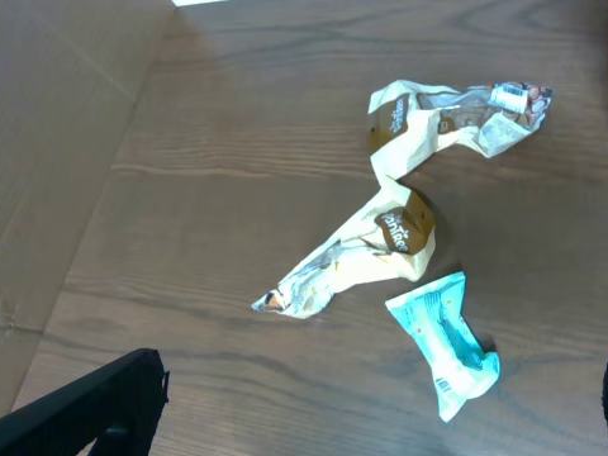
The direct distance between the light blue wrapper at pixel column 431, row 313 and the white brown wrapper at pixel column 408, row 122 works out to two hundred eighteen millimetres.
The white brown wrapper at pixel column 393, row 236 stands sixty-four millimetres high.
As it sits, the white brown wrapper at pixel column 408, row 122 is sixty millimetres tall.
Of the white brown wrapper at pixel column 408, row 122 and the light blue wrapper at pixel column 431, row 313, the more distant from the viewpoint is the white brown wrapper.
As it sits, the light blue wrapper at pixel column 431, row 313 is fifty-two millimetres tall.
